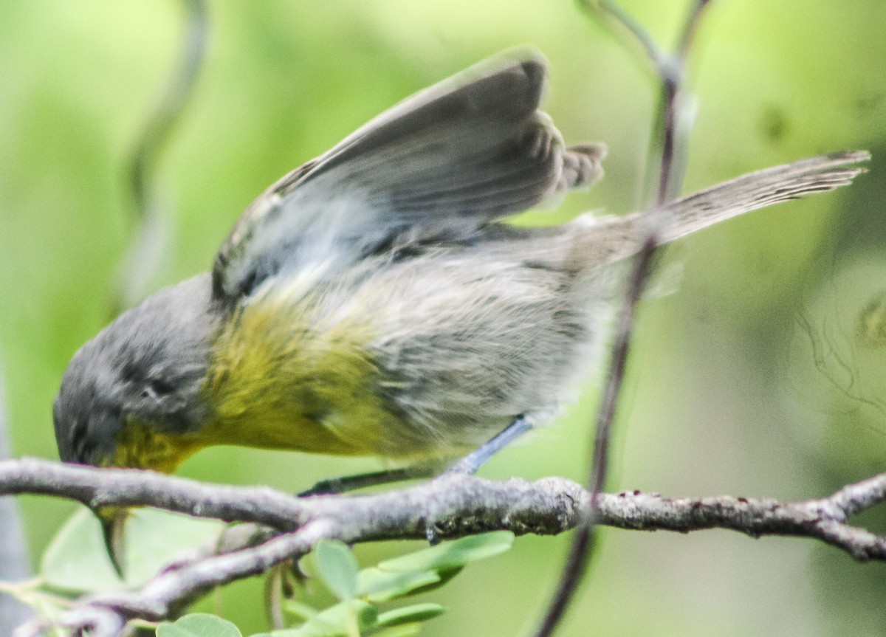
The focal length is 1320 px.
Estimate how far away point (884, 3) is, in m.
0.168
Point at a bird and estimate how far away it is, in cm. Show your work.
Location: (388, 291)
Endpoints: (59, 434), (865, 155)
Apparent size = √((865 − 59)² + (434 − 155)²) = 853 px
True size ≈ 11.8 cm
Depth = focal length × true size ÷ apparent size = 1320 × 11.8 ÷ 853 = 18.3 cm
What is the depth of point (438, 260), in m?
0.186
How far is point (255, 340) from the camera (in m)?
0.183
